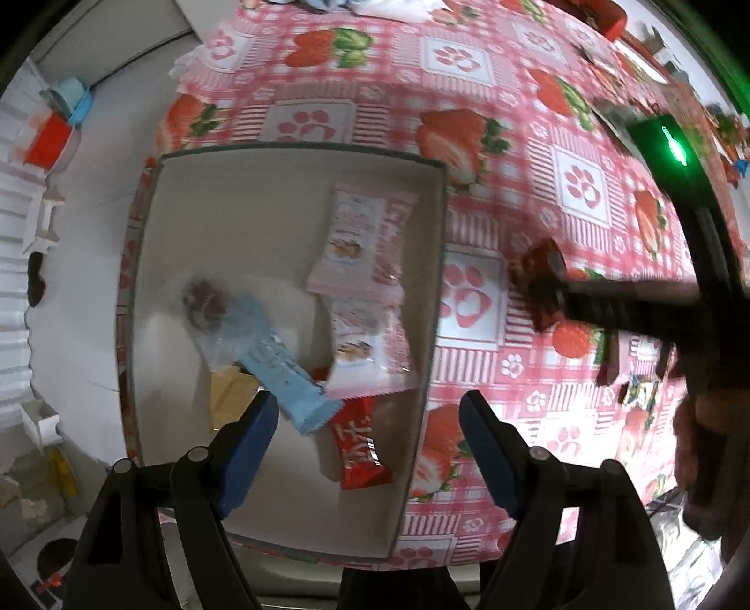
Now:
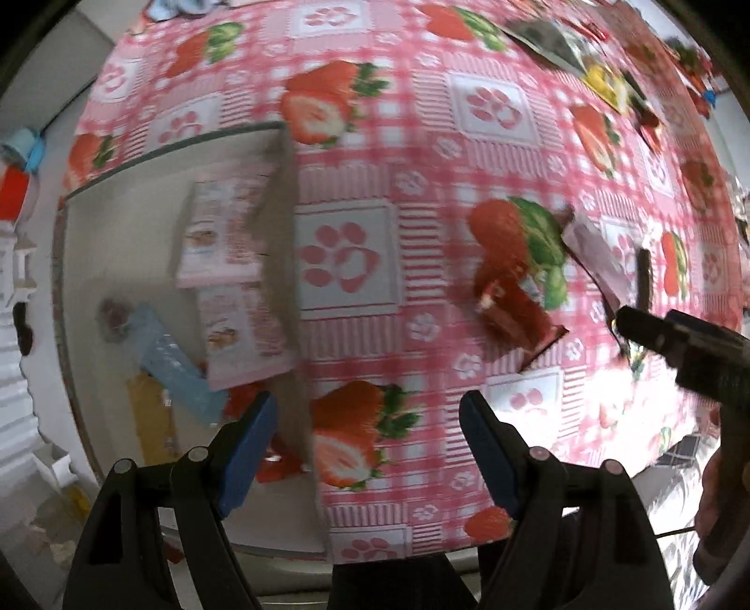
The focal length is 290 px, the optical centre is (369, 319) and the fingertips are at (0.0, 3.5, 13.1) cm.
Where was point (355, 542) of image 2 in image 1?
[404, 550]
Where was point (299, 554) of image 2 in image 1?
[357, 559]
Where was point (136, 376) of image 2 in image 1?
[225, 368]
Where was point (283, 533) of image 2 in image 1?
[350, 538]
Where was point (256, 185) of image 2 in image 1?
[403, 211]
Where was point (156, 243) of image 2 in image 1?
[281, 238]
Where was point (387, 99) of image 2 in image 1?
[508, 160]
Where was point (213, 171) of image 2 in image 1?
[354, 183]
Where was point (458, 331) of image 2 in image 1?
[536, 372]
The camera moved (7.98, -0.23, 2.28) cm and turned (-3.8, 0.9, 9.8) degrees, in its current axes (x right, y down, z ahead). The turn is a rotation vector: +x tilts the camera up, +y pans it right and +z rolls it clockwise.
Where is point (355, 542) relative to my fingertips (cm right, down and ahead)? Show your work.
Match in image 1: (404, 550)
Lens distortion: too large to triangulate
Estimated depth ≈ 20.4 cm
Right of the camera ≈ -1.2 cm
Down from the camera ≈ 20.1 cm
Offset = (right, down, depth) - fingertips = (-1.2, 20.1, 20.4) - (0.0, 3.5, 13.1) = (-1.2, 16.6, 7.3) cm
If I closed now, would that point be between the fingertips? no
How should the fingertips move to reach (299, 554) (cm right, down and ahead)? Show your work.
Match in image 1: (357, 559)
Lens distortion: too large to triangulate
Estimated depth ≈ 19.9 cm
Right of the camera ≈ -6.6 cm
Down from the camera ≈ 22.1 cm
Offset = (right, down, depth) - fingertips = (-6.6, 22.1, 19.9) - (0.0, 3.5, 13.1) = (-6.6, 18.6, 6.8) cm
If I closed now, would that point be between the fingertips? no
